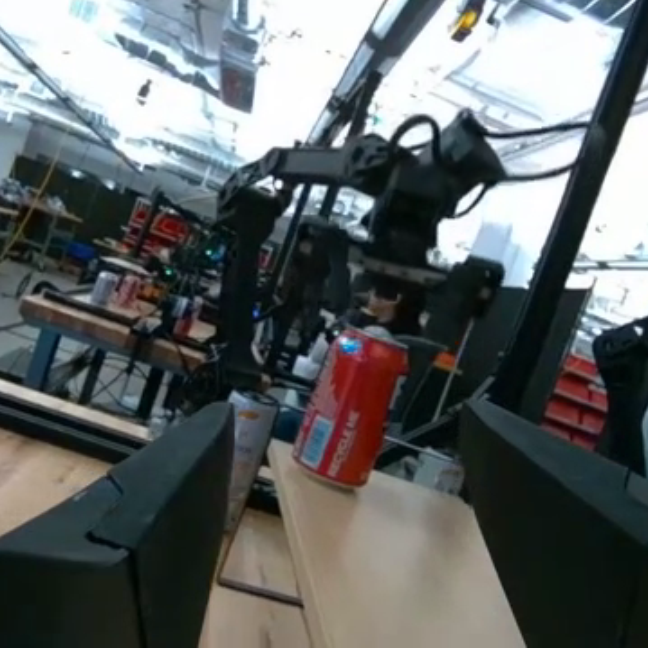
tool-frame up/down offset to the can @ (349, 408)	15.8 centimetres down
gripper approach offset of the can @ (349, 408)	30.9 centimetres
